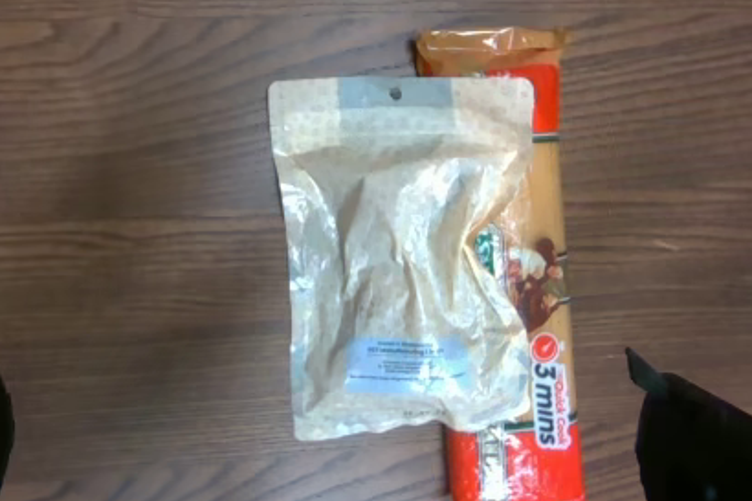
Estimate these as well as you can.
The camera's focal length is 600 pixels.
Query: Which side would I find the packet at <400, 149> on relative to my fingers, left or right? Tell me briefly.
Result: Right, judging by the image.
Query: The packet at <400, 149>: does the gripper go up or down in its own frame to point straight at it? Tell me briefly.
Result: Move down.
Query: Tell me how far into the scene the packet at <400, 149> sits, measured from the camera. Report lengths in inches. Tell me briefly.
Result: Somewhere near 14.7in.
